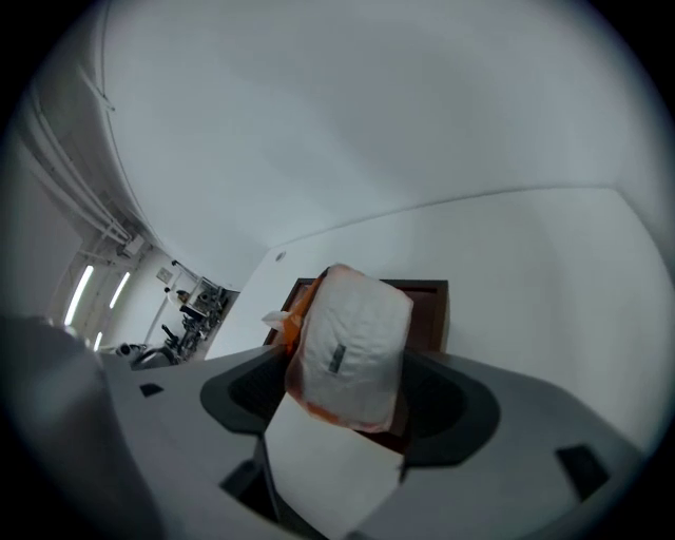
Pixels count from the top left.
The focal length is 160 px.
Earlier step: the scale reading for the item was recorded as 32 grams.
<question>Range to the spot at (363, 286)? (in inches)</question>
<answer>4.1 inches</answer>
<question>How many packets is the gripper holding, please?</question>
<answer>One packet.</answer>
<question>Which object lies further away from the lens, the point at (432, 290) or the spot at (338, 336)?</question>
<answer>The point at (432, 290)</answer>
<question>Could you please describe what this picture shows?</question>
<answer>A fisheye view shows a gripper holding a white and orange packet above a brown, box-like object on a white surface, with equipment and bright lights in the background on the left.</answer>
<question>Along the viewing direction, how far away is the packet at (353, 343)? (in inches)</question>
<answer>3.5 inches</answer>
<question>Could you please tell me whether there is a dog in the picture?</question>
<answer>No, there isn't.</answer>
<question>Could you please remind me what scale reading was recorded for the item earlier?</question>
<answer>32 grams.</answer>
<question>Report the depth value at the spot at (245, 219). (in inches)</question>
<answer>25.7 inches</answer>
